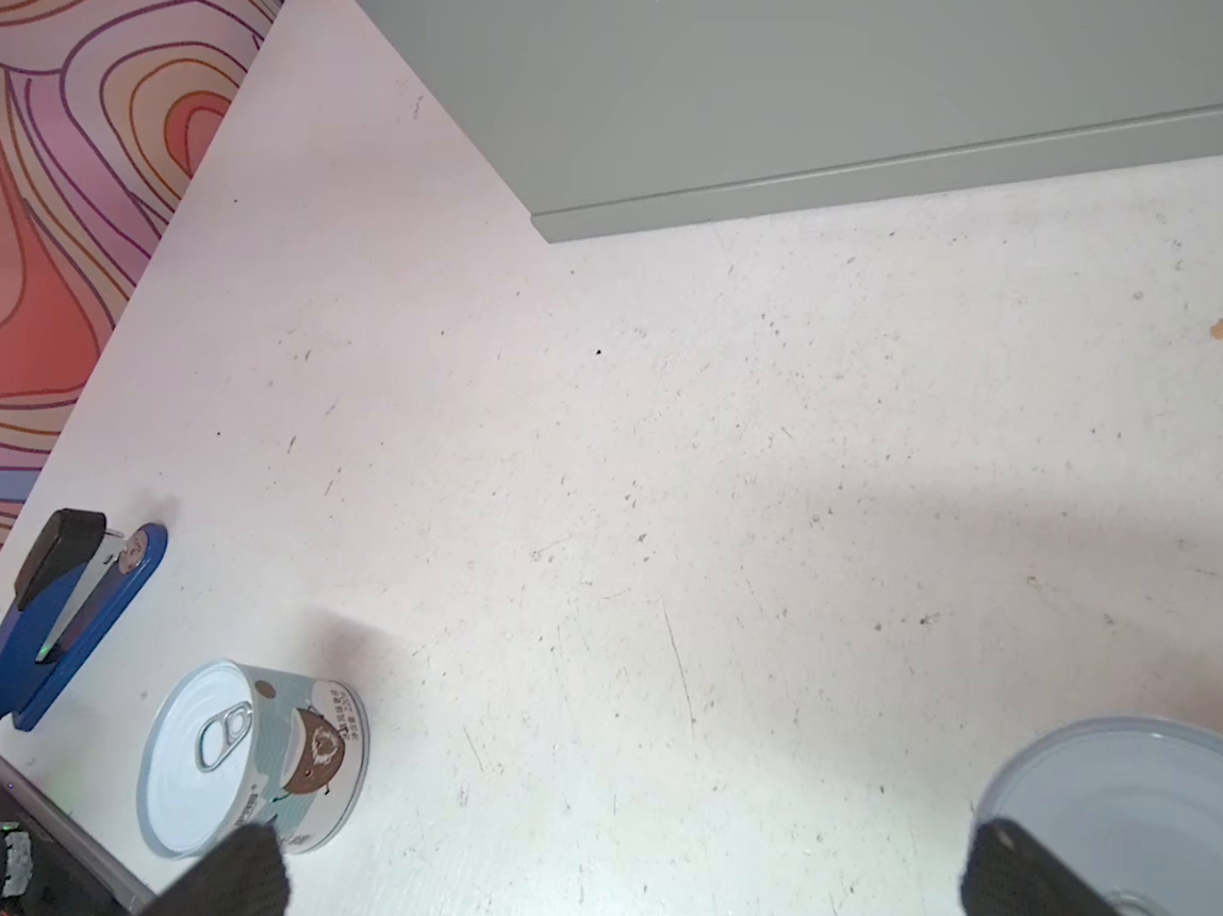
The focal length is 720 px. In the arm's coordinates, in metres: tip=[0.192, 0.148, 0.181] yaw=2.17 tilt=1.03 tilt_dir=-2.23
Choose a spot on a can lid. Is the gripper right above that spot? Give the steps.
Can lid: pixel (1186, 830)
Where the gripper would land: (863, 853)
Offset right in the image ≈ 0.080 m
Offset up in the image ≈ 0.004 m
Image right, in the arm's axes = (cos(yaw), sin(yaw)) = (cos(2.17), sin(2.17)) = (-0.564, 0.826)
Image up, in the arm's axes = (-sin(yaw), cos(yaw)) = (-0.826, -0.564)
Move = offset right · image right + offset up · image up = 0.080 · (-0.564, 0.826) + 0.004 · (-0.826, -0.564) = (-0.048, 0.064) m
New position = tip + move = (0.192, 0.148) + (-0.048, 0.064) = (0.144, 0.212) m
Distance to move = √((-0.048)² + 0.064²) = 0.080 m
Lined up (within 0.02 m)? 0.080 ≥ 0.02, so no
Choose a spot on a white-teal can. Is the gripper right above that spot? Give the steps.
White-teal can: pixel (255, 745)
Where the gripper would land: (863, 853)
Offset right in the image ≈ -0.225 m
Offset up in the image ≈ 0.039 m
Image right, in the arm's axes = (cos(yaw), sin(yaw)) = (cos(2.17), sin(2.17)) = (-0.564, 0.826)
Image up, in the arm's axes = (-sin(yaw), cos(yaw)) = (-0.826, -0.564)
Move = offset right · image right + offset up · image up = -0.225 · (-0.564, 0.826) + 0.039 · (-0.826, -0.564) = (0.095, -0.208) m
New position = tip + move = (0.192, 0.148) + (0.095, -0.208) = (0.287, -0.060) m
Distance to move = √(0.095² + (-0.208)²) = 0.229 m
Lined up (within 0.02 m)? 0.229 ≥ 0.02, so no
